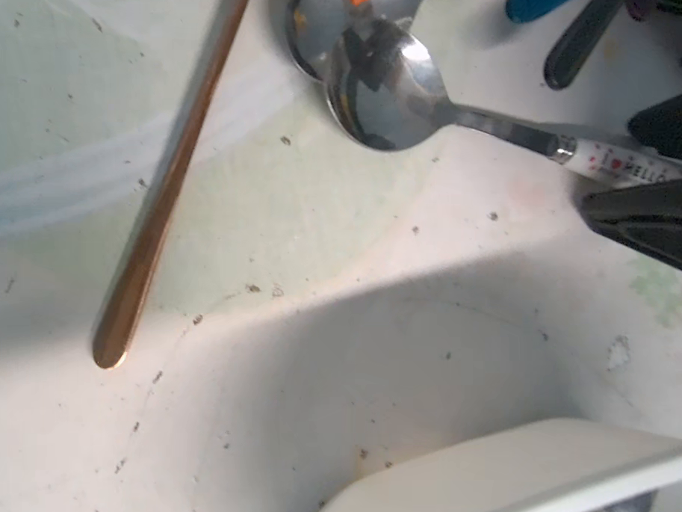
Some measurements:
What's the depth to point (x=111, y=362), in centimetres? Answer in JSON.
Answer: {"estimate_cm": 14.8}
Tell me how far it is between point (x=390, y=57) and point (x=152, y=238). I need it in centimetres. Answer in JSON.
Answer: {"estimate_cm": 9.5}
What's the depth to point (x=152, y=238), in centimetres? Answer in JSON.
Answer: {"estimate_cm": 15.3}
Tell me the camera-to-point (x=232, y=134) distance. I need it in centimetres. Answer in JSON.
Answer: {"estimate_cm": 16.3}
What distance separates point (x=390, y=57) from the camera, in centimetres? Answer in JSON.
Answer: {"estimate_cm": 17.4}
